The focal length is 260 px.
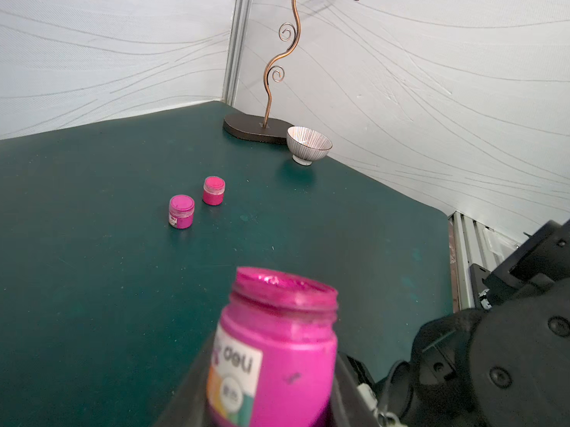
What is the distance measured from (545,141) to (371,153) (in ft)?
1.108

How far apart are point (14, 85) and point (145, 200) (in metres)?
0.265

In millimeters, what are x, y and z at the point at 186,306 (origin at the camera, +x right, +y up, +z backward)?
(-108, -95, -281)

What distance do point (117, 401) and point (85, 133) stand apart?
17.55 inches

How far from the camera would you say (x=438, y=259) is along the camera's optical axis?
19.54 inches

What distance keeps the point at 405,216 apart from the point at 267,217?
1.066ft

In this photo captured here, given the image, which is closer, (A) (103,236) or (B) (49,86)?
(A) (103,236)

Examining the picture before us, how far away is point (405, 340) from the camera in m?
0.342

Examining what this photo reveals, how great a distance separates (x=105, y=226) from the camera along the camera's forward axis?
324mm

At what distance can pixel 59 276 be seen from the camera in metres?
0.261

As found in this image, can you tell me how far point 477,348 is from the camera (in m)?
0.135

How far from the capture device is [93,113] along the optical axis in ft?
1.601

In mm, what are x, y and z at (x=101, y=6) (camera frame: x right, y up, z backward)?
(-320, 339, -418)

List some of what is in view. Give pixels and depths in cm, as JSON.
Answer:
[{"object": "open pink paint jar", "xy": [276, 363], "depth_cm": 6.0}]

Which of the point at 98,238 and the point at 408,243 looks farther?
the point at 408,243

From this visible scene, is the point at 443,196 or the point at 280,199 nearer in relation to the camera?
the point at 280,199

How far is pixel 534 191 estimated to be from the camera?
59.8 cm

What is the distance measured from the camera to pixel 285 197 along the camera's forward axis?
49.6 cm
